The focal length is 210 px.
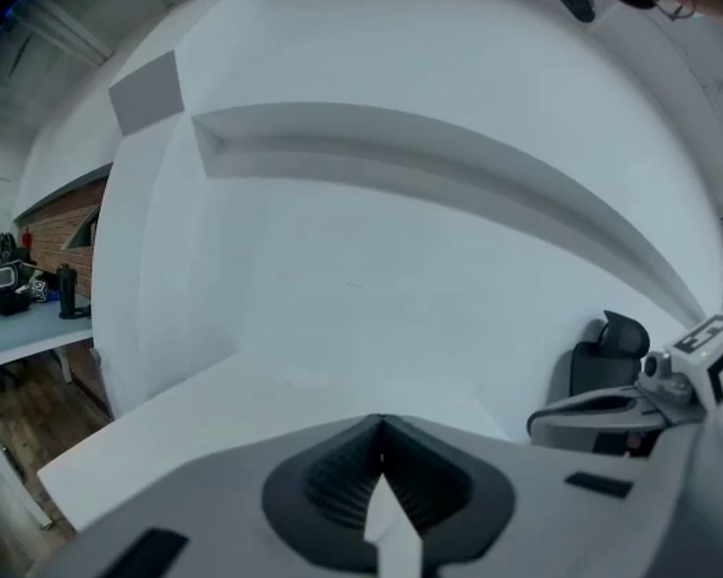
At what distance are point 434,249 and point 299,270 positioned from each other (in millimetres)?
391

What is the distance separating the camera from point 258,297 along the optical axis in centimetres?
61.0

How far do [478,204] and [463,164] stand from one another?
0.441ft

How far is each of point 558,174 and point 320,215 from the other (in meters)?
0.69

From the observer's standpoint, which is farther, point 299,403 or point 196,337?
point 196,337

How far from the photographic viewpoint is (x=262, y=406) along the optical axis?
384 mm

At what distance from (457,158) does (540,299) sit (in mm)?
526

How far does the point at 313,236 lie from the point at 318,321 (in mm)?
246

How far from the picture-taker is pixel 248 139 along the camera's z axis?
59.9 centimetres

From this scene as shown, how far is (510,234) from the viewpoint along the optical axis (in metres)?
0.55

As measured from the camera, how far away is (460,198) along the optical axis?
1.836ft

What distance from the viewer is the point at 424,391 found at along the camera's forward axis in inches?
22.18

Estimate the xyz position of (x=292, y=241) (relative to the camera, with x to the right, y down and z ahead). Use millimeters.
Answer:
(-200, -139, 598)

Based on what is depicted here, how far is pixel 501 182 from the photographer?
548mm

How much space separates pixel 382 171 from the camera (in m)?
0.57

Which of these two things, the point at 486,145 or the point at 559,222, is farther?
the point at 559,222

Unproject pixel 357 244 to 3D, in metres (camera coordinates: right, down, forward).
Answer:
(-0.012, -0.126, 0.585)

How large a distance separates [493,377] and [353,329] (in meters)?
0.49

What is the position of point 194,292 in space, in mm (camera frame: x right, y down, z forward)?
(-572, -1, 626)

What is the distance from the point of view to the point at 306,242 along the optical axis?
59.5cm

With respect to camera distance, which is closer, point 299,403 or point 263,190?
point 299,403
